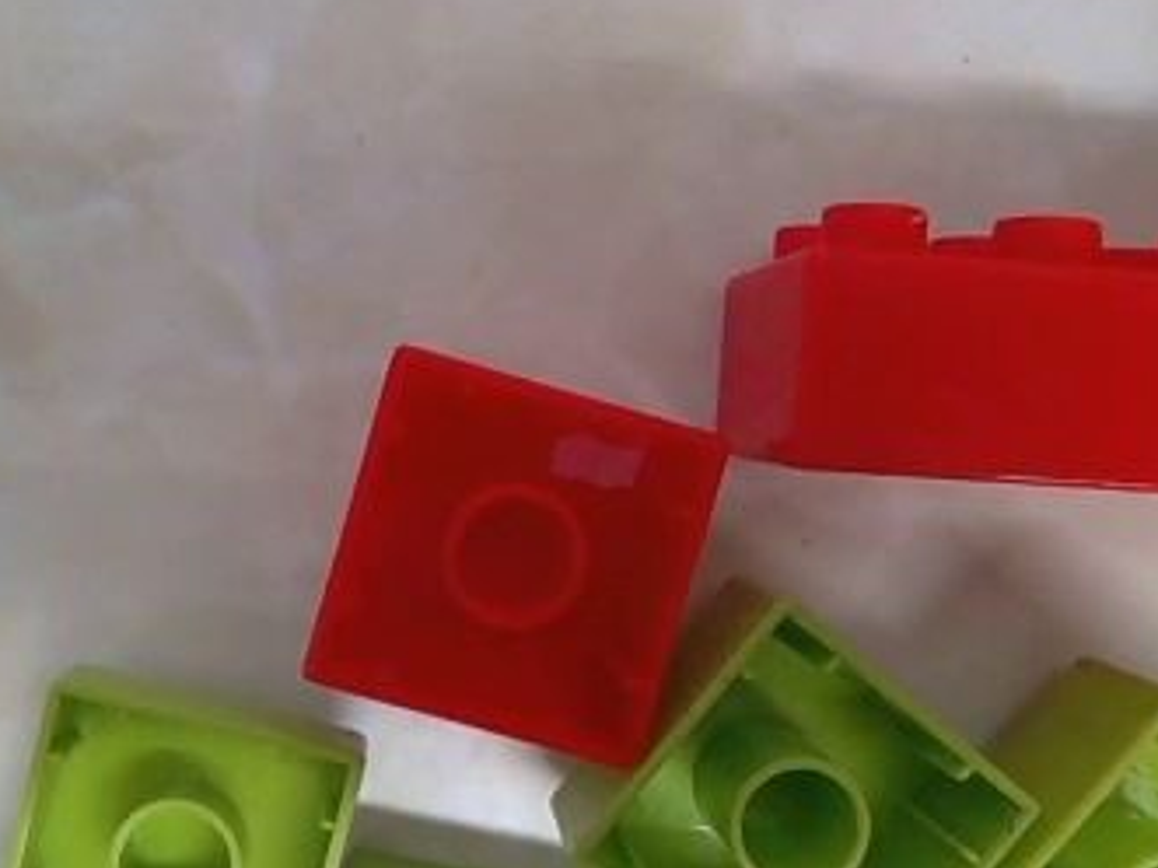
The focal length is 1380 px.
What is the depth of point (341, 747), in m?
0.135
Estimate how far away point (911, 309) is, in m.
0.117
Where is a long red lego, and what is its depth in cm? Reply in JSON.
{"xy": [1110, 372], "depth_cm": 11.7}
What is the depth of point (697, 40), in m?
0.147
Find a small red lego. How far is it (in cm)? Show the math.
Location: (516, 551)
Endpoints: (346, 509), (683, 605)
Size in the image = √((683 - 346)² + (605 - 509)²) = 350 px
Actual size ≈ 3.2 cm
Distance = focal length × actual size / size in the image = 1380 × 3.2 / 350 = 12.6 cm
